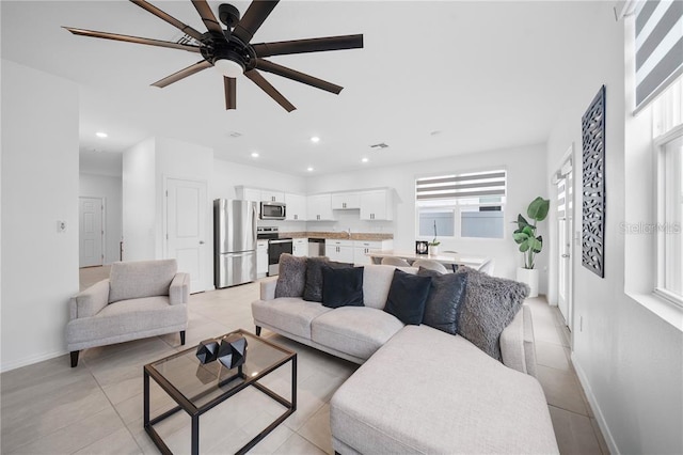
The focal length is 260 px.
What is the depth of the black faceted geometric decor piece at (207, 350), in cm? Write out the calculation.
Endpoints: (207, 340), (207, 364)
Real size ≈ 14.7 cm
Apparent size = 364 - 340 = 24 px
Depth = focal length * real size / apparent size = 260 * 14.7 / 24 = 159.2 cm
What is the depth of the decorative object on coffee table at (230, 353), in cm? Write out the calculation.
Endpoints: (232, 333), (232, 369)
Real size ≈ 22.1 cm
Apparent size = 369 - 333 = 36 px
Depth = focal length * real size / apparent size = 260 * 22.1 / 36 = 159.6 cm
